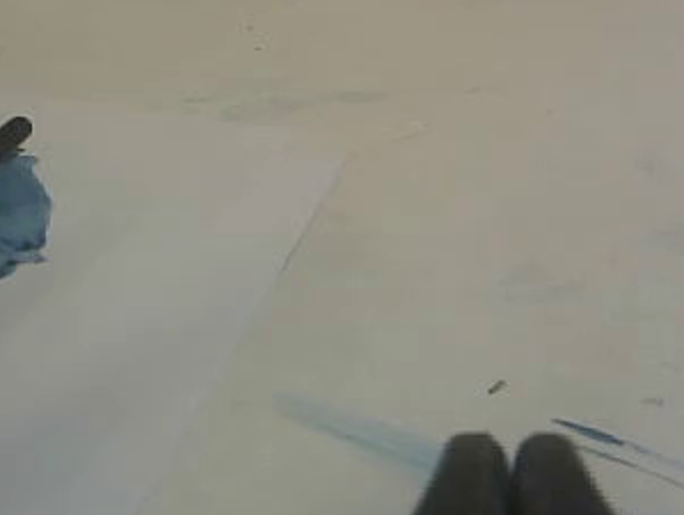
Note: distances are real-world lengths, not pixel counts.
Pixel (584, 291) and pixel (122, 275): distance? The distance from pixel (584, 291) to pixel (122, 275) is 16.4 cm.
what depth is pixel (99, 5) at From where the picture was taken, pixel (99, 5) is about 59.3 cm away.
Range to pixel (122, 275)? Pixel (122, 275) is at a depth of 41.4 cm.
What's the distance to pixel (305, 236) from the camera position? By my estimate, pixel (305, 236) is 42.7 cm from the camera.
Along the viewing direction, how far away is pixel (584, 291)? In camera coordinates, pixel (584, 291) has a depth of 39.0 cm.
